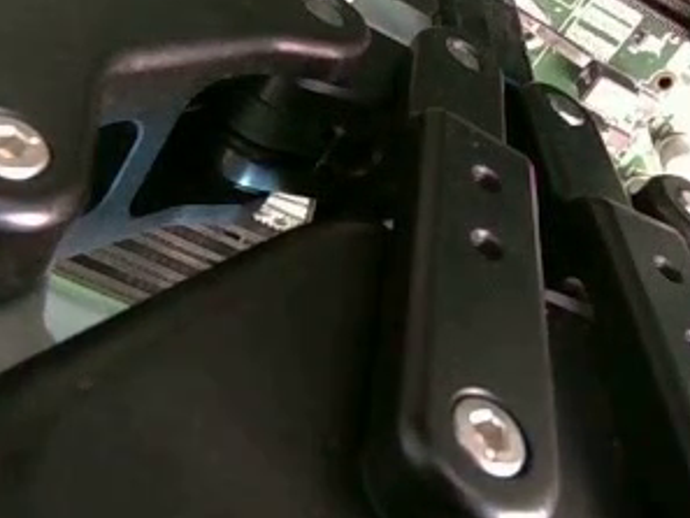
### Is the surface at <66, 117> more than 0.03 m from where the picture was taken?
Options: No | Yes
Yes

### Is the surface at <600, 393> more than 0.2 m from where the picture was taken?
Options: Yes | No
No

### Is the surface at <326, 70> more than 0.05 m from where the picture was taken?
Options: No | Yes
Yes

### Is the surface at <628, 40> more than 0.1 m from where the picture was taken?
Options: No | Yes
Yes

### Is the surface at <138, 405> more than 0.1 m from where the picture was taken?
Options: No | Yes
No

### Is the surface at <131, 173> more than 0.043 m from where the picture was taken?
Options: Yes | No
Yes

